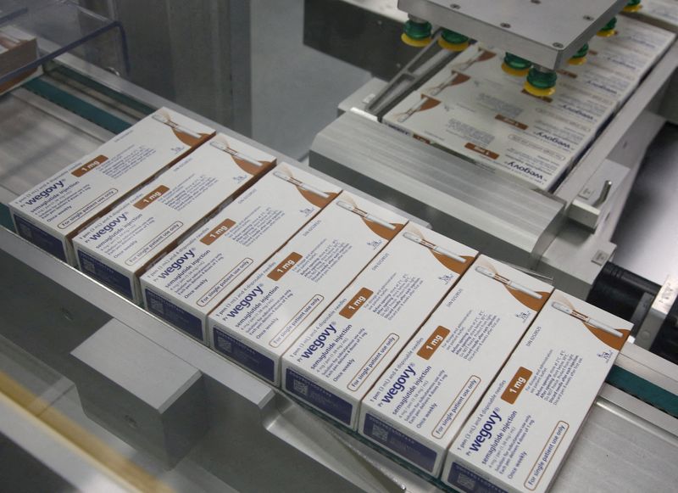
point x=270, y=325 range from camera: 836 millimetres.
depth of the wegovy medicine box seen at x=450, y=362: 825 millimetres.
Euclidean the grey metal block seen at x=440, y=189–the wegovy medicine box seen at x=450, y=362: 221 millimetres.
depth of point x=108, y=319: 869 millimetres.
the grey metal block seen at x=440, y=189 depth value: 1001 millimetres.
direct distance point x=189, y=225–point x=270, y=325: 120 millimetres.
